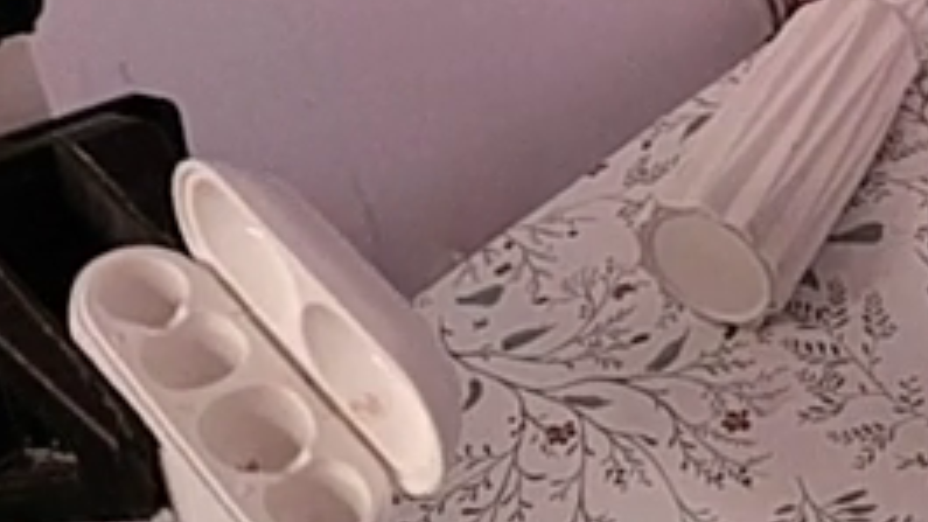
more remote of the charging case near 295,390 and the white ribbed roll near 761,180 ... white ribbed roll
